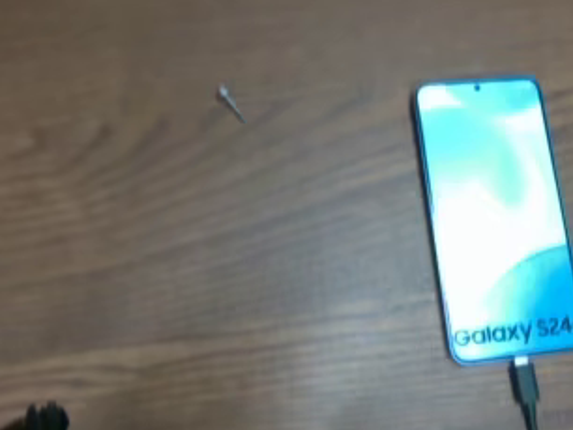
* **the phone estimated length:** 15.6 cm
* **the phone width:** 7.4 cm
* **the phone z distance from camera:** 33.3 cm
